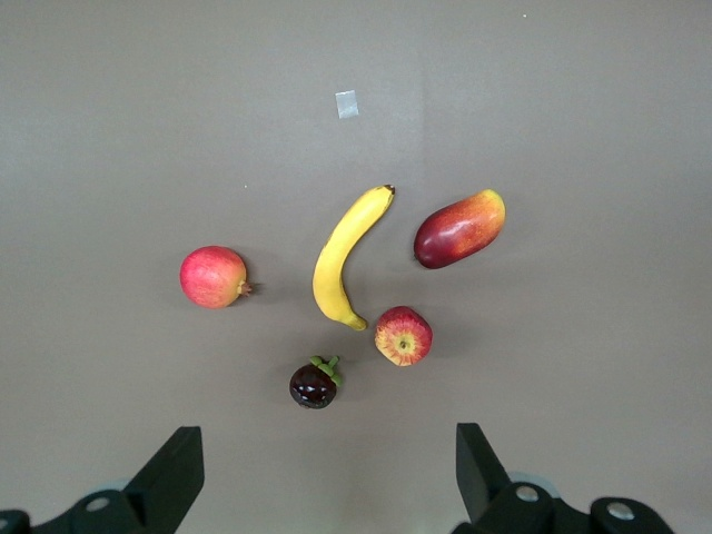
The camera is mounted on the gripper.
The apple at [404, 334] has a depth from the camera of 0.52m.
In the wrist camera image, the vertical offset of the banana from the gripper's pointing line is 0.11m up.
The up/down offset of the red-and-yellow mango-like fruit at [461, 228] from the tool axis, in the tool frame, is 0.08m up.
To be in line with the red-and-yellow mango-like fruit at [461, 228], the fingertips should slide 0.13m right.
Measured along the approach axis, the fingertips are short of the banana by 0.36m.
Only counting the approach direction, the red-and-yellow mango-like fruit at [461, 228] is forward of the fingertip plane by 0.34m.
The side-to-side move that centers the gripper on the apple at [404, 334] is 0.06m right.
